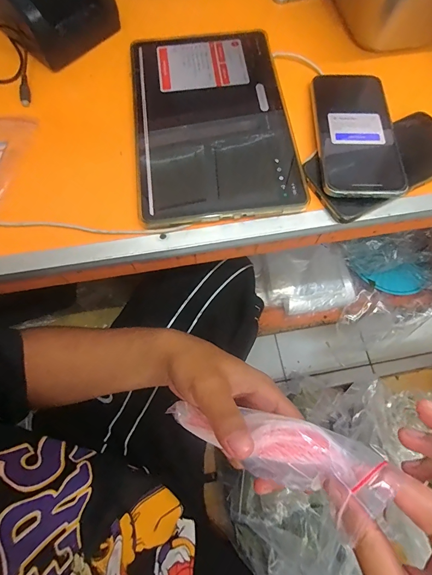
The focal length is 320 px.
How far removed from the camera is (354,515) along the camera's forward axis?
18.7 centimetres

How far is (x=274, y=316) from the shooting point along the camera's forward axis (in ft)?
2.88

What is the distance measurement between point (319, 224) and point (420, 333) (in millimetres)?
1054

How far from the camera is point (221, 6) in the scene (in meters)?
0.42

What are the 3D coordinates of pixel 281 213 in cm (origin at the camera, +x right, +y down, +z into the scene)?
(6.6, -7.5, 31.9)

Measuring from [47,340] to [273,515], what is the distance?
41.3cm

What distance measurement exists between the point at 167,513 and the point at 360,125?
0.48 meters

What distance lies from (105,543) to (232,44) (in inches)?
21.86

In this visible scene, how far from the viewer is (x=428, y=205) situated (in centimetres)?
33.3

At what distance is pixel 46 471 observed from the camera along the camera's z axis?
26.8 cm

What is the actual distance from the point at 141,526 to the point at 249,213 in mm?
354

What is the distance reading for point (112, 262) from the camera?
31.3cm

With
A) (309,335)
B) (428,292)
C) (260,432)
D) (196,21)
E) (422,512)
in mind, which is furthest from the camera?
(309,335)

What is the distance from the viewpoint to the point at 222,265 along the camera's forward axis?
422 mm

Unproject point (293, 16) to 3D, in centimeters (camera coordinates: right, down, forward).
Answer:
(10.7, -37.7, 42.5)

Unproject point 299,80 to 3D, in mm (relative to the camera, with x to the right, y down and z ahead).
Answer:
(99, -246, 368)

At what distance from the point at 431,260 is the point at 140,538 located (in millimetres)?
889

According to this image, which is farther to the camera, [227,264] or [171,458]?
[171,458]

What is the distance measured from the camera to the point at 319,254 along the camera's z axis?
870 mm

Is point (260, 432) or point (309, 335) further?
point (309, 335)

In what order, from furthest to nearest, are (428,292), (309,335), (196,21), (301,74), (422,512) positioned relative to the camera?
(309,335) > (428,292) > (196,21) > (301,74) > (422,512)

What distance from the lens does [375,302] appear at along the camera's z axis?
0.86m
